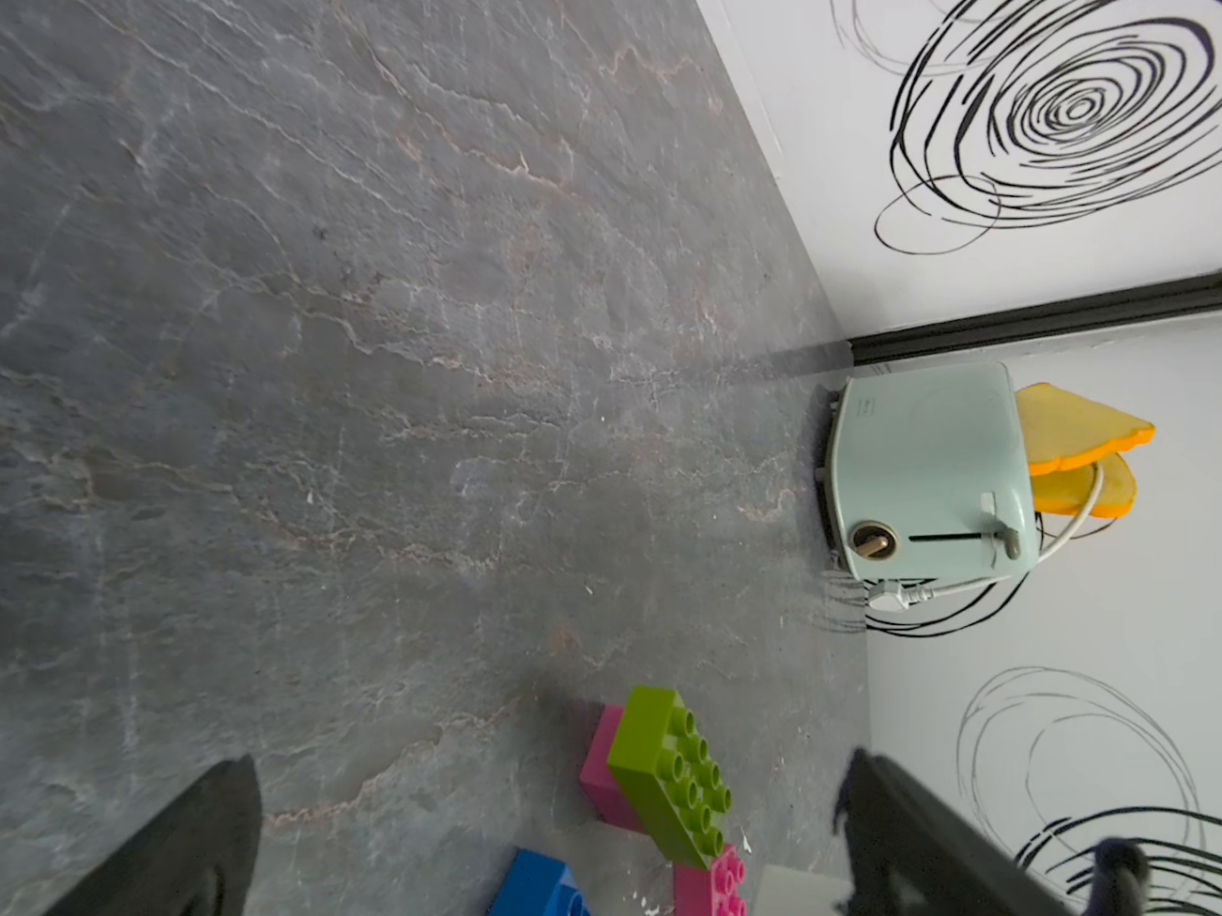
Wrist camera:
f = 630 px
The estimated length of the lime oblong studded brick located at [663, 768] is 6.6 centimetres.
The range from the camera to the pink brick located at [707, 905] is 28.4 centimetres.
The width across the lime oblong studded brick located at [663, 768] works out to 3.4 centimetres.
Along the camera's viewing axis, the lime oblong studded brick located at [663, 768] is 21.9 centimetres out.
